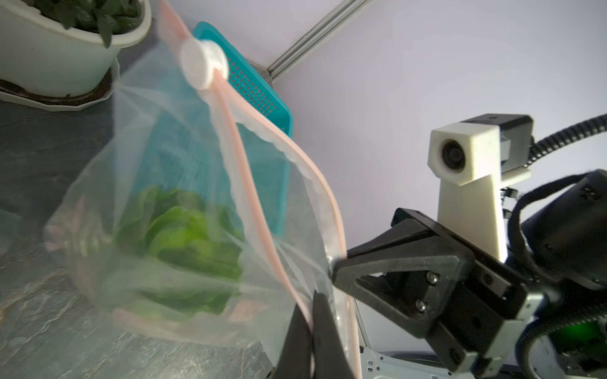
Is pixel [435, 253] further away from the camera than pixel [355, 17]?
Options: Yes | No
Answer: No
Distance of pixel [355, 17] relative to pixel [447, 27]?
Options: 43.4 cm | 24.5 cm
Answer: 24.5 cm
Quick one: depth of pixel [343, 130]?
Options: 395.7 cm | 122.7 cm | 68.3 cm | 220.3 cm
Answer: 68.3 cm
Check whether pixel [508, 317] lies at a greater depth than pixel [185, 354].
Options: No | Yes
Answer: No
How far off is pixel [143, 343] from whoever took this picture?
Options: 13.2 cm | 19.3 cm | 9.0 cm | 28.2 cm
Answer: 28.2 cm
What depth would a depth sensor at the camera report for pixel [447, 27]?
Options: 53.0 cm | 76.9 cm | 111.5 cm
Answer: 53.0 cm
What distance separates pixel [343, 130] from pixel [508, 317]?
Options: 120.6 cm | 32.1 cm | 62.2 cm
Answer: 62.2 cm
